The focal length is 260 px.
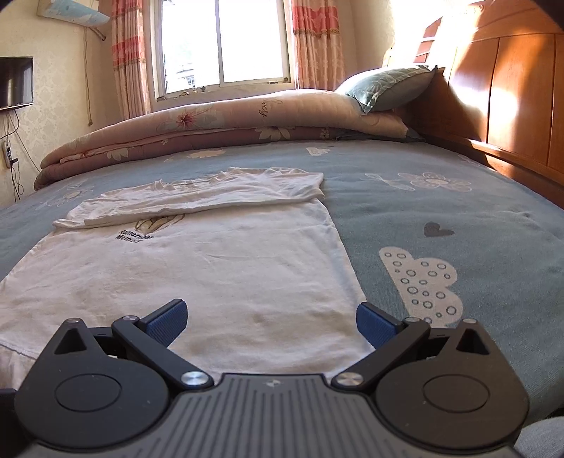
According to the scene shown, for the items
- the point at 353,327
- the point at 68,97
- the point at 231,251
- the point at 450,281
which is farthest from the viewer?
the point at 68,97

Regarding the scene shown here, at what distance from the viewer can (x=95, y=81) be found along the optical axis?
1.928 m

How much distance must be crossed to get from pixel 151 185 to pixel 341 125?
2.450ft

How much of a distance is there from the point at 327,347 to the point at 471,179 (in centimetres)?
54.4

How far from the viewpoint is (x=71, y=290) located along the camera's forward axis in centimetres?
21.6

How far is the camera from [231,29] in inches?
79.40

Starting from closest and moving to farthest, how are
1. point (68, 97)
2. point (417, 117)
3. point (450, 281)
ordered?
1. point (450, 281)
2. point (417, 117)
3. point (68, 97)

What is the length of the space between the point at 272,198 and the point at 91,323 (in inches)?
11.19

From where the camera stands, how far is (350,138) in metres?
0.993

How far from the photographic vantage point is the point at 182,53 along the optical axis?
2141mm

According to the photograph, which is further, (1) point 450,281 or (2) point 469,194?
(2) point 469,194

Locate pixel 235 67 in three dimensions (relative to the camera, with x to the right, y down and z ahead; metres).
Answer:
(-0.373, -1.776, 2.237)

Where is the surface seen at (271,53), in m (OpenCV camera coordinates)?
(-0.008, -1.913, 2.162)

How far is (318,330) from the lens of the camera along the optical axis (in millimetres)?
166

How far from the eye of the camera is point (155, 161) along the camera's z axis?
34.54 inches

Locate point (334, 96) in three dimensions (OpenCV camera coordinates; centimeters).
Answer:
(25.8, -60.8, 95.6)

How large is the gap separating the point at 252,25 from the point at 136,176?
7.925 ft

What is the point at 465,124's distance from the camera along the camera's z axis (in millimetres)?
648

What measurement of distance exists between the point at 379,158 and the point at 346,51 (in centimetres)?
216.0

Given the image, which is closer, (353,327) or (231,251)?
(353,327)

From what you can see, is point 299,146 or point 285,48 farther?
point 285,48

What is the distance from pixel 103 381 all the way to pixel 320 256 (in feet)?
0.708

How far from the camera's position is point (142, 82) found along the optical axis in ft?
6.738
